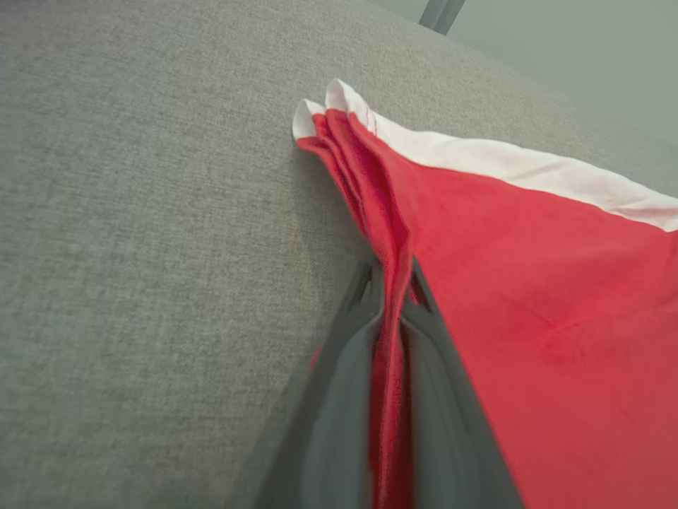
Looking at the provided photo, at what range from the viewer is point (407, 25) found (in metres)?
0.265

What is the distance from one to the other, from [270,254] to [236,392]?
44mm

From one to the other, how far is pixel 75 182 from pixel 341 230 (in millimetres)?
86

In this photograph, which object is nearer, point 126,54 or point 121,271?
point 121,271

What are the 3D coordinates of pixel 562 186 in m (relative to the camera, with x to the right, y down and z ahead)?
(0.120, -0.036, 0.172)

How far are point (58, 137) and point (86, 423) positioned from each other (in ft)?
0.294

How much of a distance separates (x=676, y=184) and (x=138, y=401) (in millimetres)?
455

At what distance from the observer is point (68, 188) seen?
11.1 cm

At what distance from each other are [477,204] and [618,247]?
0.265 feet

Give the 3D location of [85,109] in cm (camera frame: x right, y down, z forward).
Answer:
(-8.9, -5.1, 12.6)

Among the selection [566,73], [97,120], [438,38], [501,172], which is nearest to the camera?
[97,120]

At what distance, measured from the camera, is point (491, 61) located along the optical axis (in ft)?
0.976

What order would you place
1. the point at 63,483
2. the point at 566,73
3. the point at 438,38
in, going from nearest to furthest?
the point at 63,483 → the point at 438,38 → the point at 566,73

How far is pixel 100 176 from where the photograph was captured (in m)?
0.116

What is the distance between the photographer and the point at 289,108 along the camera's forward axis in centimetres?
15.8

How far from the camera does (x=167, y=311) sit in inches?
4.07

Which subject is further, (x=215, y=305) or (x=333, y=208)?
(x=333, y=208)

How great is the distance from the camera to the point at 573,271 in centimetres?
13.8

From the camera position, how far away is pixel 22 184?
0.353 ft

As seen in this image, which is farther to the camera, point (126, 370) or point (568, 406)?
point (568, 406)

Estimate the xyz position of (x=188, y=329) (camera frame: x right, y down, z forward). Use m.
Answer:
(-0.042, 0.021, 0.103)

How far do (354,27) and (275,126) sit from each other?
0.129 metres

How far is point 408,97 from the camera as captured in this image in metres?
0.197
